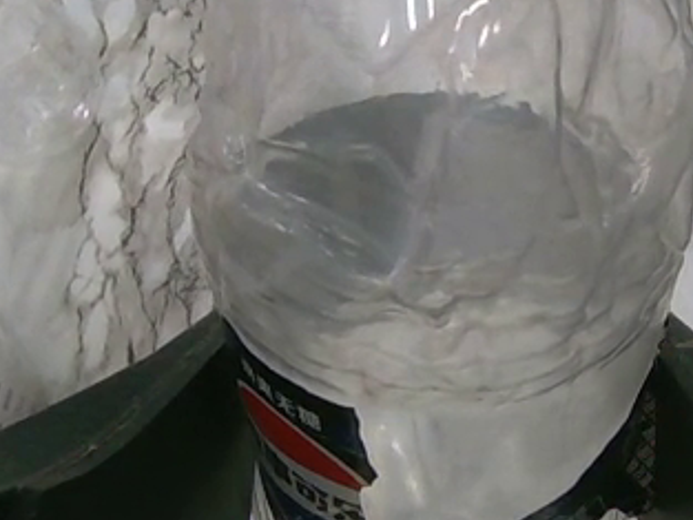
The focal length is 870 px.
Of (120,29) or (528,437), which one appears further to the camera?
(120,29)

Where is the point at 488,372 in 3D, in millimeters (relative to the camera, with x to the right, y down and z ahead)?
(13, 10, 79)

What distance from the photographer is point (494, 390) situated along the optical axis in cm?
8.0

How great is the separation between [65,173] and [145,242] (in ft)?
0.147

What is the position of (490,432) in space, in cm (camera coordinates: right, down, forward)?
(1.4, 1.7, 8.5)

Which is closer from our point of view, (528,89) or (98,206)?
(528,89)

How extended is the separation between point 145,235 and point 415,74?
0.278 meters

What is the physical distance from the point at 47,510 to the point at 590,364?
0.050 m

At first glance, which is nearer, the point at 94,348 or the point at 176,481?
the point at 176,481

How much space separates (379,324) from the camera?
3.00 inches

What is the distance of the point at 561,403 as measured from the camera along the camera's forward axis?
0.279 ft

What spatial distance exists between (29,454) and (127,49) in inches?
11.80

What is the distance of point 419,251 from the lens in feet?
0.238

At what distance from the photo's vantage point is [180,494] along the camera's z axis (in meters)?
0.108

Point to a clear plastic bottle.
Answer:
(435,171)

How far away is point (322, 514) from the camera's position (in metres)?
0.101

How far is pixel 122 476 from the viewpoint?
0.092 metres

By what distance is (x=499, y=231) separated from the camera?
2.83 inches
